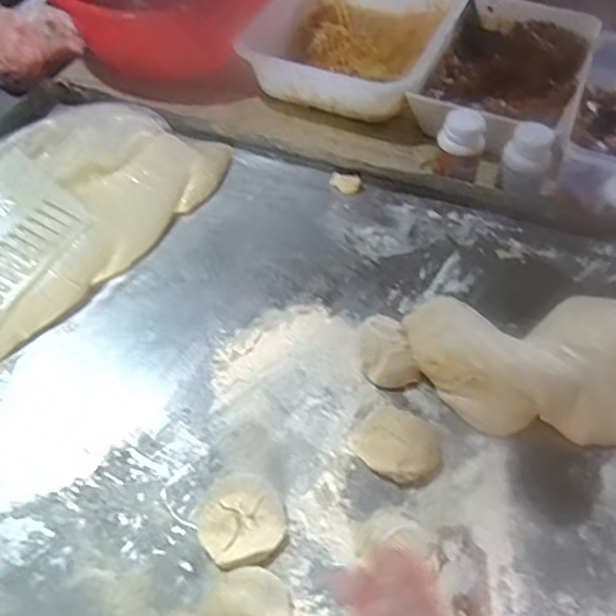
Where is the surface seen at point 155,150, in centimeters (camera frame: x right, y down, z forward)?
(-16.7, -17.3, 71.1)

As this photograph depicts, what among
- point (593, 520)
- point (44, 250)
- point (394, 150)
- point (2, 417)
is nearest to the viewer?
point (593, 520)

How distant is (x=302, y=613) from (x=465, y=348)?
24.4 cm

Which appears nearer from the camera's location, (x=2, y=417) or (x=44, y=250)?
(x=2, y=417)

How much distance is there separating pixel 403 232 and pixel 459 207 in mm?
72

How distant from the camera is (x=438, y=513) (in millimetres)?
509

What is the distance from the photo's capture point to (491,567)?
1.591 ft

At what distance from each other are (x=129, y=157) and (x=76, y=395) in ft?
0.867

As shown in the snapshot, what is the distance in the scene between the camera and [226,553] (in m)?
0.484

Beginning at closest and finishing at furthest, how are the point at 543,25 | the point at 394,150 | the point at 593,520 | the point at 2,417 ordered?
1. the point at 593,520
2. the point at 2,417
3. the point at 394,150
4. the point at 543,25

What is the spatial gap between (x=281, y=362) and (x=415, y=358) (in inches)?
4.75

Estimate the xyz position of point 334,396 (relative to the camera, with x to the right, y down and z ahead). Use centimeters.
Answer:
(2.3, 7.8, 57.2)

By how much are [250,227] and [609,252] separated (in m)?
0.374

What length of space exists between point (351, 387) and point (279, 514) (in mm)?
130

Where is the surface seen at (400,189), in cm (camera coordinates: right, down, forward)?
(10.2, -13.0, 70.8)

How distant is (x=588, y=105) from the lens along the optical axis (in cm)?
84.1

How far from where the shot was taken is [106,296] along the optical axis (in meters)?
0.644

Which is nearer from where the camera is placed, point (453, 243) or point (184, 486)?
point (184, 486)

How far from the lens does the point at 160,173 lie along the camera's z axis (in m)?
0.704

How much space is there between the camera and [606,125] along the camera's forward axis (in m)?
0.825

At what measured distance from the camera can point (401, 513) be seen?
0.504 m

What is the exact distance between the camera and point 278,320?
612 millimetres

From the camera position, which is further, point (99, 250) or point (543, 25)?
point (543, 25)
